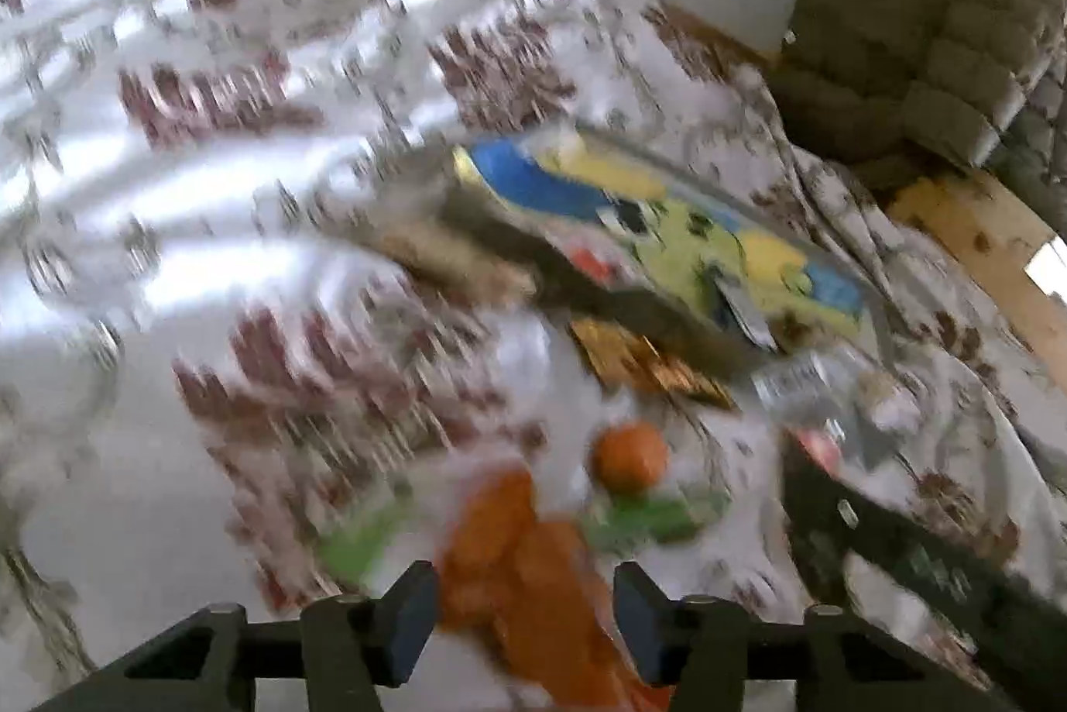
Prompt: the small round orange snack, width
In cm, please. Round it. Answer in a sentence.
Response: The estimated width of the small round orange snack is 4 centimeters.

